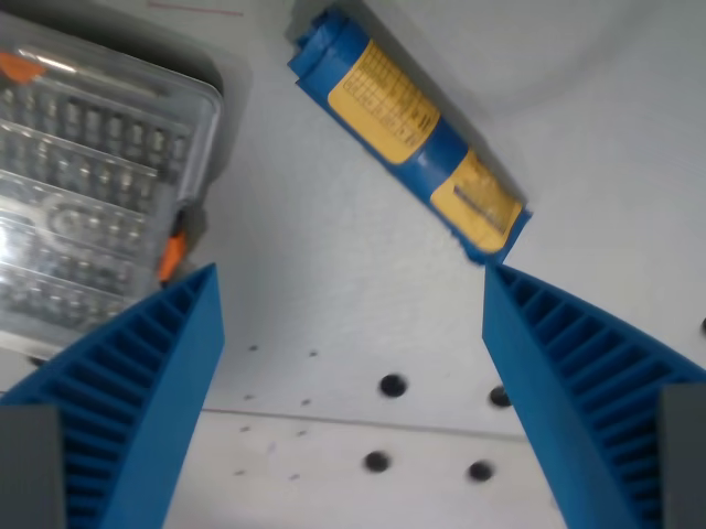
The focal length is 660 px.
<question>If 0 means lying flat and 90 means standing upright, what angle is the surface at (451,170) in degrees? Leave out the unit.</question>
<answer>8</answer>
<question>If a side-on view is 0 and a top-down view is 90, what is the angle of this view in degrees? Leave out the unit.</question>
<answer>66</answer>
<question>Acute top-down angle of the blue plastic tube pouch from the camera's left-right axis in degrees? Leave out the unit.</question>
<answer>45</answer>
